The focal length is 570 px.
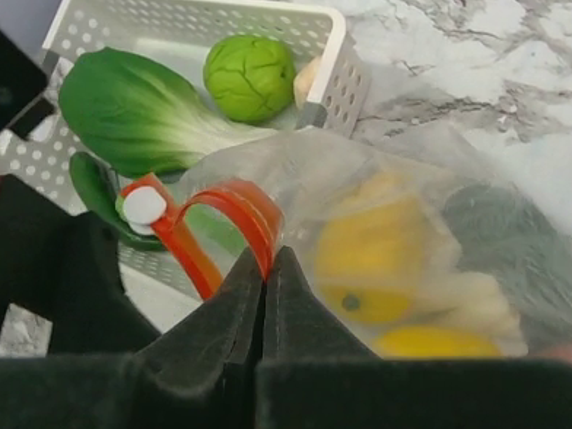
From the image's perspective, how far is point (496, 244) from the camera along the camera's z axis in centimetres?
33.8

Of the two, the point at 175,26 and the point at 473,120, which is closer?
the point at 473,120

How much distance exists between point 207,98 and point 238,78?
100mm

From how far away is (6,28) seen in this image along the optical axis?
2.168 ft

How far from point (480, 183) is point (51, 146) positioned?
385mm

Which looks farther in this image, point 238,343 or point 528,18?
point 528,18

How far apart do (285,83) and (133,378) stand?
394 millimetres

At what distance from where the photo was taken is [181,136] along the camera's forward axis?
432mm

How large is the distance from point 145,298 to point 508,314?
0.292 metres

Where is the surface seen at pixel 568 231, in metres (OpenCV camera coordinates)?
(0.170, 0.010, 0.342)

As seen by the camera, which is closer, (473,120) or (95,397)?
(95,397)

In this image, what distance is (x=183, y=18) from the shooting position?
47.1cm

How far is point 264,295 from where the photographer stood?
0.111 metres

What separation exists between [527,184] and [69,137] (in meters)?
0.409

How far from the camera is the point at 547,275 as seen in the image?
0.327 m

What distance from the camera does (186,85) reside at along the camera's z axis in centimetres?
46.4

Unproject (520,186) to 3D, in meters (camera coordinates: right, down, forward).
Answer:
(0.149, -0.018, 0.362)

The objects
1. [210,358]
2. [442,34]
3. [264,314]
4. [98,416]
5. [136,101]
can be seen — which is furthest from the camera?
[136,101]

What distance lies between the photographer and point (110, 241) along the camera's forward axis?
26.5 cm

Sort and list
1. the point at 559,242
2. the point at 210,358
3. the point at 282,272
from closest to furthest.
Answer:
the point at 210,358 → the point at 282,272 → the point at 559,242

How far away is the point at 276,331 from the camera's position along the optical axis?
0.090 metres

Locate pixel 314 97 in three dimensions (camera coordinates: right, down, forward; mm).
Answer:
(18, -73, 351)

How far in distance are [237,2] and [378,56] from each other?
0.115 metres
